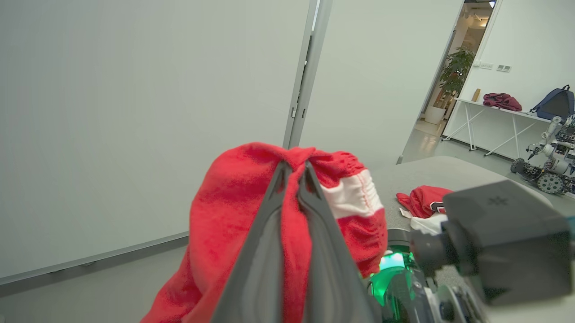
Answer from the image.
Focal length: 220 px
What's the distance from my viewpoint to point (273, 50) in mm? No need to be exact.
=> 634 mm
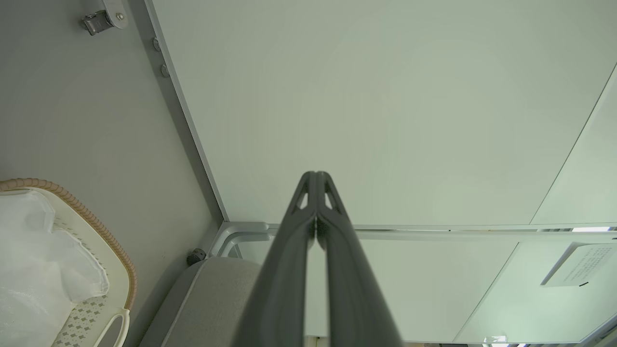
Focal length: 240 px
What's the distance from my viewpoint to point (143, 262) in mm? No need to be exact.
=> 612 mm
